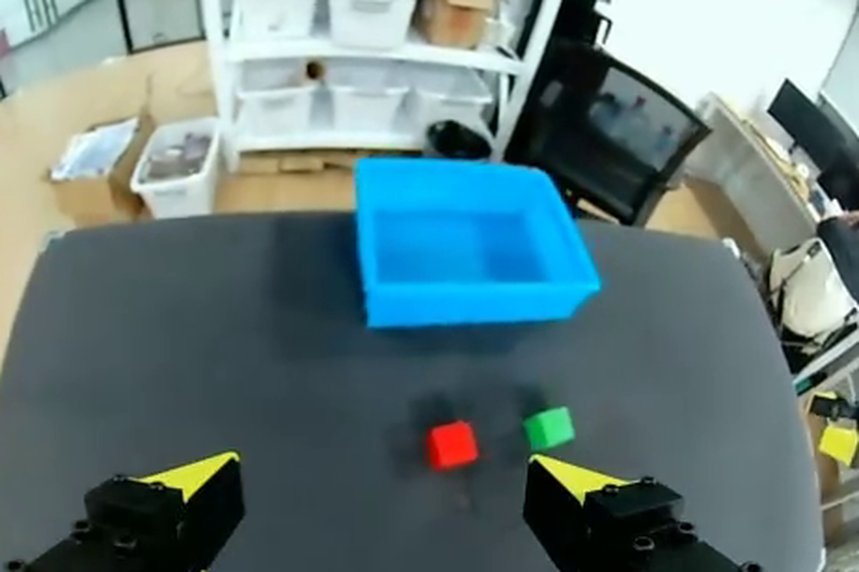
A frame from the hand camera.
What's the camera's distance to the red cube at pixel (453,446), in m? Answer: The depth is 0.29 meters.
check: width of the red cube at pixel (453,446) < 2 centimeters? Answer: Nope.
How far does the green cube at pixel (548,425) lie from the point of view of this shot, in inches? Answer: Around 12 inches.
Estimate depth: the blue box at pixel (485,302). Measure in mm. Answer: Looks like 345 millimeters.
